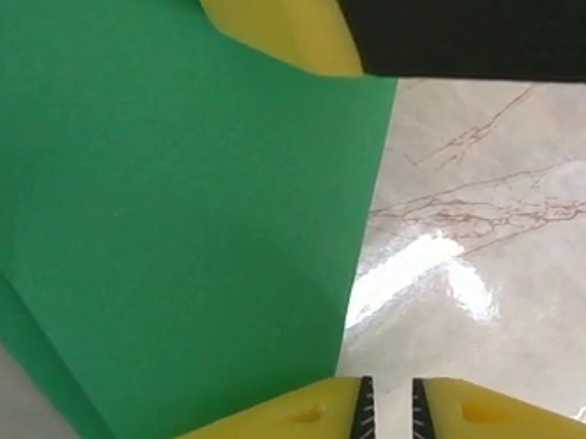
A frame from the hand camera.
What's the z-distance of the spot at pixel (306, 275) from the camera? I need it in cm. 10.1
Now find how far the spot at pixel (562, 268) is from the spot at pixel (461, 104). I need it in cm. 3.7
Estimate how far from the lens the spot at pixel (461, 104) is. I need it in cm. 10.7
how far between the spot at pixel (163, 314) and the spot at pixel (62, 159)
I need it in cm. 2.4
